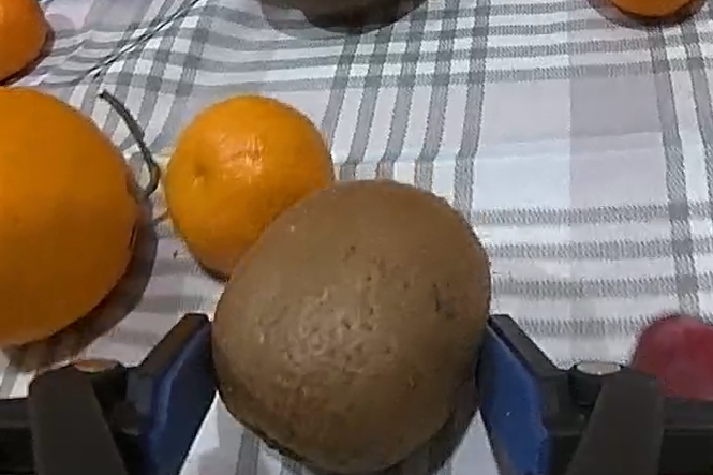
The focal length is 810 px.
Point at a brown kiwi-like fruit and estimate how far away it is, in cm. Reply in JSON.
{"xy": [351, 322], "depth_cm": 12.0}
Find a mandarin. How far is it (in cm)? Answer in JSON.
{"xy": [5, 210], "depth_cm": 17.8}
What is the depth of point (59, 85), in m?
0.282
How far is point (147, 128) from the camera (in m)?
0.261
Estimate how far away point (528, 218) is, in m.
0.200
